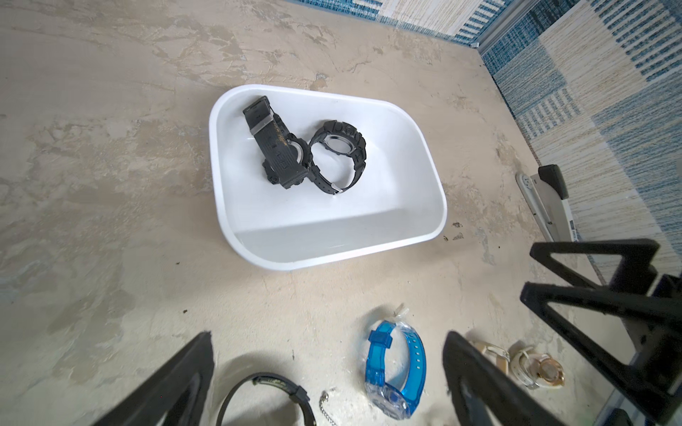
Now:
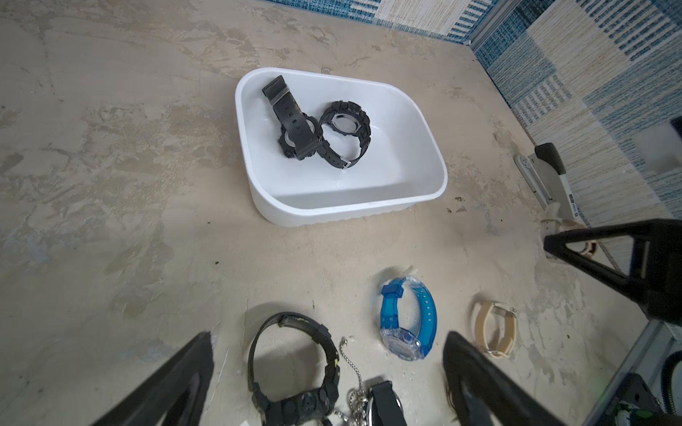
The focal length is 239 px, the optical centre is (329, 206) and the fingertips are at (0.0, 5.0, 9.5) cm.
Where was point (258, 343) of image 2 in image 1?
[229, 405]
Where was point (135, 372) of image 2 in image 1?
out of view
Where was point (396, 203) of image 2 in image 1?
[391, 246]
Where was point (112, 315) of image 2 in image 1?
[56, 382]
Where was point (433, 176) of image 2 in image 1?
[432, 210]
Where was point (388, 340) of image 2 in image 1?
[373, 397]
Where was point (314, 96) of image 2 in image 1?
[304, 115]
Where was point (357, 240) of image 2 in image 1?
[345, 276]
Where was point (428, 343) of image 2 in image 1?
[415, 397]
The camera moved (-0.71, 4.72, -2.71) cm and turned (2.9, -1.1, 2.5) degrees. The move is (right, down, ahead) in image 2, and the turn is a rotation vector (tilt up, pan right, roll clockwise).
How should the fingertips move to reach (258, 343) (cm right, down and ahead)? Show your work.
In image 1: (229, 405)
Lens distortion: small
With the camera's turn undone = (229, 405) rotated by (-2.9, 1.1, -2.5) degrees = (239, 429)
Parallax in y = 429 − 343 = 86 px
Pixels from centre = 429 − 206 = 223 px
Depth = (focal length × move down − pixels from centre × move ahead) ÷ parallax = (239 × 4.72 − 223 × (-2.71)) ÷ 86 = (1128.08 − (-604.33)) ÷ 86 = 1732.41 ÷ 86 = 20.1 cm
Right of the camera ≈ -6.0 cm
Down from the camera ≈ 10.8 cm
Offset = (right, down, depth) − fingertips = (-6.0, 10.8, 20.1) − (0.0, 5.0, 9.5) = (-6.0, 5.8, 10.6) cm
If I closed now, would that point be between the fingertips? no
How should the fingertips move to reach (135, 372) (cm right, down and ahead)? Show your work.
In image 1: out of view, so can't triangulate
Estimated depth ≈ 17.4 cm
Right of the camera ≈ -14.1 cm
Down from the camera ≈ 11.4 cm
Offset = (right, down, depth) − fingertips = (-14.1, 11.4, 17.4) − (0.0, 5.0, 9.5) = (-14.1, 6.4, 7.9) cm
If I closed now, would that point be between the fingertips? no
